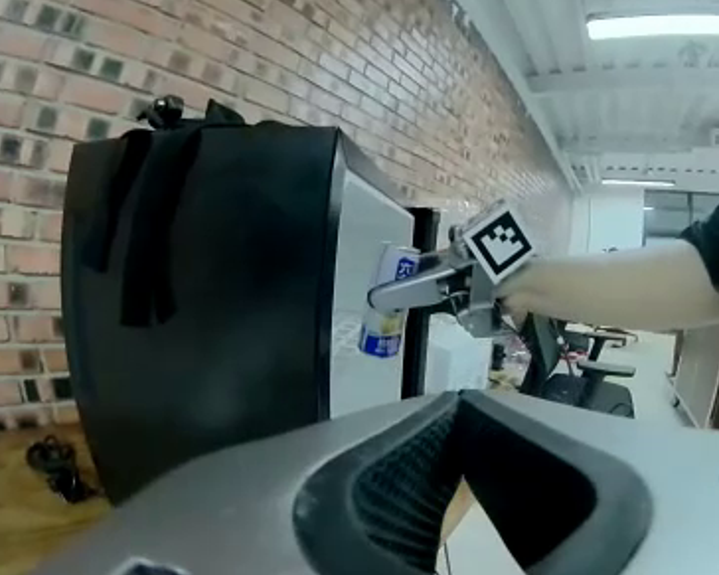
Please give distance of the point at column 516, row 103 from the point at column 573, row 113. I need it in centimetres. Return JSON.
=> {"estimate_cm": 130.1}
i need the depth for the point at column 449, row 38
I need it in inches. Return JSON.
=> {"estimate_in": 45.5}
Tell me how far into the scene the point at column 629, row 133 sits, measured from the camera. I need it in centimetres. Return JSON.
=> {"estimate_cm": 232.1}
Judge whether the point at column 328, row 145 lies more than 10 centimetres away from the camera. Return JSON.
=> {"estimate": true}
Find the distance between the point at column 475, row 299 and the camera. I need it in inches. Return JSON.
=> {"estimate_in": 12.0}
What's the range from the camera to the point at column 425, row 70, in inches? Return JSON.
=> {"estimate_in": 43.2}
